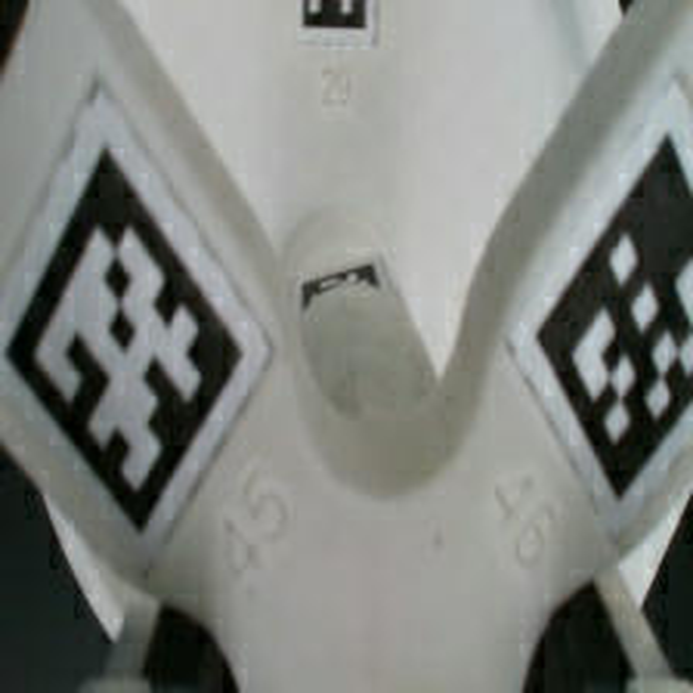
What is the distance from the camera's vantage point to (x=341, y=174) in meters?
0.166

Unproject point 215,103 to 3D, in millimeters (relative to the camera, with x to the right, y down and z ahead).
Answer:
(-44, -43, 158)

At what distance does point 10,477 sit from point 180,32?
114 mm

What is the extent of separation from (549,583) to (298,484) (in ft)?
0.117

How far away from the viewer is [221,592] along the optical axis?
6.6 centimetres

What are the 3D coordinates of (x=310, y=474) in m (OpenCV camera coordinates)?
(-0.005, 0.010, 0.063)

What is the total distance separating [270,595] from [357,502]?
1.4cm

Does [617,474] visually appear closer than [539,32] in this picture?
Yes

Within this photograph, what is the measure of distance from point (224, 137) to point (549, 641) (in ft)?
0.426

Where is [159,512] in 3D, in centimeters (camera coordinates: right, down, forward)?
(-2.5, 1.2, 6.3)

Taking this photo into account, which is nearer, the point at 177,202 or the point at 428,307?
the point at 177,202

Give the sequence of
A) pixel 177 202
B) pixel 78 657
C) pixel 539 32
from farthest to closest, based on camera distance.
pixel 78 657 > pixel 539 32 > pixel 177 202

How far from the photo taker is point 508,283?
6.2 cm

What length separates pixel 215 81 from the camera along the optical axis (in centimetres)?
15.7

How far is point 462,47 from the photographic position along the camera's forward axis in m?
0.161

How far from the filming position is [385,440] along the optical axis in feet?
0.239

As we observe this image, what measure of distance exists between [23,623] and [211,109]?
140 mm

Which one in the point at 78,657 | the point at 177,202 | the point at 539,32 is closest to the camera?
the point at 177,202

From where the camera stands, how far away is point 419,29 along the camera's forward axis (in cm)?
15.8

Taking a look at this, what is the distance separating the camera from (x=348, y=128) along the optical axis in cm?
16.3

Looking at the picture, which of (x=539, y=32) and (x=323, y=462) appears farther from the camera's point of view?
(x=539, y=32)

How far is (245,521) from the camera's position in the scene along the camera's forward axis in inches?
2.53
